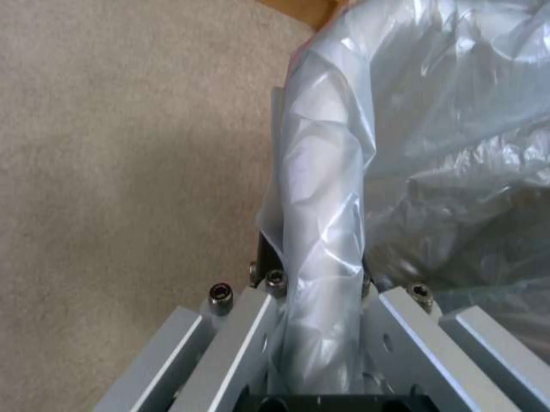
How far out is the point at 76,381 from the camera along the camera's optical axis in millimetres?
252

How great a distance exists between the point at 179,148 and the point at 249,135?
0.285 feet

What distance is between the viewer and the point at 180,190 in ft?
1.038

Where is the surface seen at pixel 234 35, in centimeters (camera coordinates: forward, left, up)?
(37.6, 5.4, 17.1)

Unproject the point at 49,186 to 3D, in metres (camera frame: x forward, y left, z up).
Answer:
(0.273, 0.221, 0.014)

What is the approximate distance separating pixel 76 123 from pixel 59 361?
176mm

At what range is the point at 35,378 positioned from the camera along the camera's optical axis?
24.3 centimetres

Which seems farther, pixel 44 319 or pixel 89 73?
pixel 89 73

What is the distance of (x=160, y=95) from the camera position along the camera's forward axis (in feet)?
1.076

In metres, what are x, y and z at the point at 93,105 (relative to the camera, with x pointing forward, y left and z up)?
(0.301, 0.196, 0.081)

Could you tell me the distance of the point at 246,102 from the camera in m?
0.365

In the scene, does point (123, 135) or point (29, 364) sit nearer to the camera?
point (29, 364)

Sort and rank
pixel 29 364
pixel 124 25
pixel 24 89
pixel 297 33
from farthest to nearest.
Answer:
pixel 297 33 > pixel 124 25 > pixel 24 89 > pixel 29 364

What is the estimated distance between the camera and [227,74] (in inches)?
14.25

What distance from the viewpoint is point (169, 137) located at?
32.3 centimetres

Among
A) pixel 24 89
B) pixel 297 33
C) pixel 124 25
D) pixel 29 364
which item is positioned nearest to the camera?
pixel 29 364

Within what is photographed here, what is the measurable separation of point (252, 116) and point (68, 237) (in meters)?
0.225

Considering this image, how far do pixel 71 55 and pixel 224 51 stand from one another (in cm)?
17.1

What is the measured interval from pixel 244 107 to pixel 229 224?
11.7 centimetres

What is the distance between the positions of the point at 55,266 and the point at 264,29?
32.8 centimetres

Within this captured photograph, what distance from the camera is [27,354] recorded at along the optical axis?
24.4 cm

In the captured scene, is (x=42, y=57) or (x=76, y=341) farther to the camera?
(x=42, y=57)

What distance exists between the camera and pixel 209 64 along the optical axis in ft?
1.168
